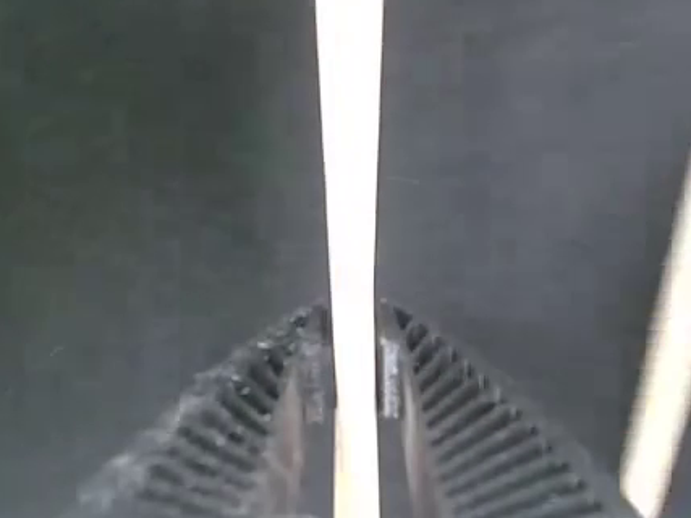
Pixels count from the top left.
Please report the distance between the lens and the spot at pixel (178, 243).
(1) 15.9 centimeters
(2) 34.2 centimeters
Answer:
1
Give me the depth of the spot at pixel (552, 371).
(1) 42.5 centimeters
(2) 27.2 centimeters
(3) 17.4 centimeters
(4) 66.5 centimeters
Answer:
3
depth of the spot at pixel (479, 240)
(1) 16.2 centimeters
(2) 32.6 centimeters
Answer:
1
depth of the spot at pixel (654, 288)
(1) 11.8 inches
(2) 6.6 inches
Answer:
2
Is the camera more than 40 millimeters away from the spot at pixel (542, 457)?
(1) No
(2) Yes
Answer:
2
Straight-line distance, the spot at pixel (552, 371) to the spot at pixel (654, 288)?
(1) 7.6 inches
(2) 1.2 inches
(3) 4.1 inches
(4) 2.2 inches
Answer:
2
